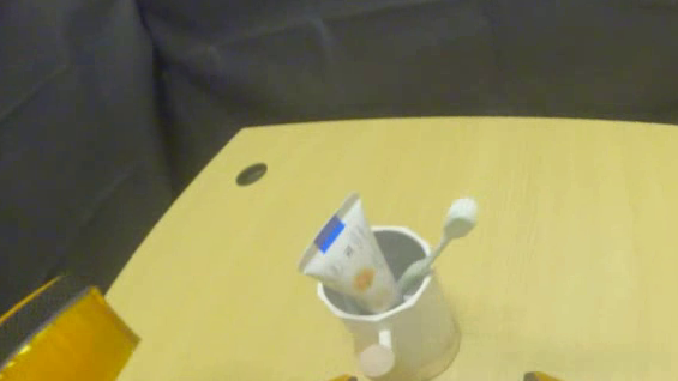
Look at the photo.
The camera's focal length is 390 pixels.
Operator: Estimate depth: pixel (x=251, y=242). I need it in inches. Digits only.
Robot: 27.8
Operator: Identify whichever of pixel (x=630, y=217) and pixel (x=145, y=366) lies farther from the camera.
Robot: pixel (x=145, y=366)
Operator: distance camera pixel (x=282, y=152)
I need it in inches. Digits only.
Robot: 36.7
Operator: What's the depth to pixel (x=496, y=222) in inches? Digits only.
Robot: 21.1
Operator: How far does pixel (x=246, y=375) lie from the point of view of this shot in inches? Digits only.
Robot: 18.9
